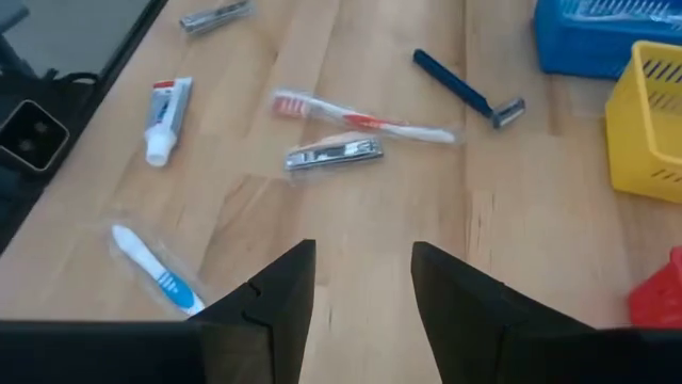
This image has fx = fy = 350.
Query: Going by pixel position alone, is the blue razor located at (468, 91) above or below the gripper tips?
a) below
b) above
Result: b)
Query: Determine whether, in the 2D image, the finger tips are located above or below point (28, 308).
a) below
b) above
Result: b)
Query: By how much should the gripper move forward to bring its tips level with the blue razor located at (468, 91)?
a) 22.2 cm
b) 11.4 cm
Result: a)
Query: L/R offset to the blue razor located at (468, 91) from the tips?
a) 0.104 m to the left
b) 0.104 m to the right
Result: b)
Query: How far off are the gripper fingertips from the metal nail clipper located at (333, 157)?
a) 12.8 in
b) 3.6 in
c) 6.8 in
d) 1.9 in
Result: c)
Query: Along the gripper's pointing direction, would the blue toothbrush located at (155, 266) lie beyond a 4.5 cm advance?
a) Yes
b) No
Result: a)
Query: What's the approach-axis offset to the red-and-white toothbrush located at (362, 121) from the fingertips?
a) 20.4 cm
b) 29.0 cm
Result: a)
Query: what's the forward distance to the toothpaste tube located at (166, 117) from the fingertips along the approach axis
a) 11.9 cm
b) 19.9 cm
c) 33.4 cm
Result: b)
